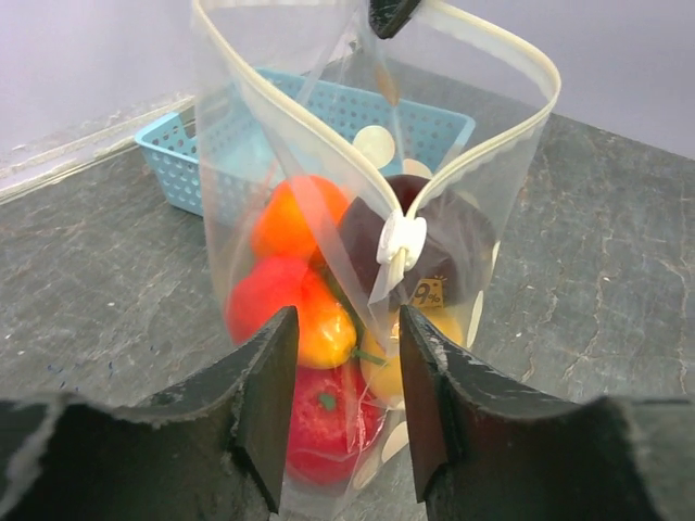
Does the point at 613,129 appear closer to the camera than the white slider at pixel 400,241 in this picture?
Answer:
nope
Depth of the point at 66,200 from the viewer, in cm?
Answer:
47.4 centimetres
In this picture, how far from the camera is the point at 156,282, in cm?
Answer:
39.1 centimetres
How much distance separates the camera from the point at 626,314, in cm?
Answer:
37.7 centimetres
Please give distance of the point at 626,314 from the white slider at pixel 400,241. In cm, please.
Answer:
33.8 centimetres
